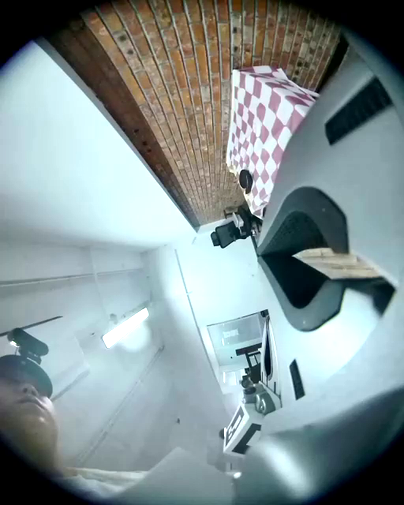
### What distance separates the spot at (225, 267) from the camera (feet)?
9.8

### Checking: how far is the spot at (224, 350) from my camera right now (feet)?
10.0

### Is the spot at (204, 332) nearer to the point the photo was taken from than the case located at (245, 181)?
no

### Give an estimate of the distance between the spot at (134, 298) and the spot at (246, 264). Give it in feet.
9.4

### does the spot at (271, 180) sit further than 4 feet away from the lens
no

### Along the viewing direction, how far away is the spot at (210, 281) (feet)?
9.9

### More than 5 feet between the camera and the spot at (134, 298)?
yes

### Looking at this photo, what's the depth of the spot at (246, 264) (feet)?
9.6

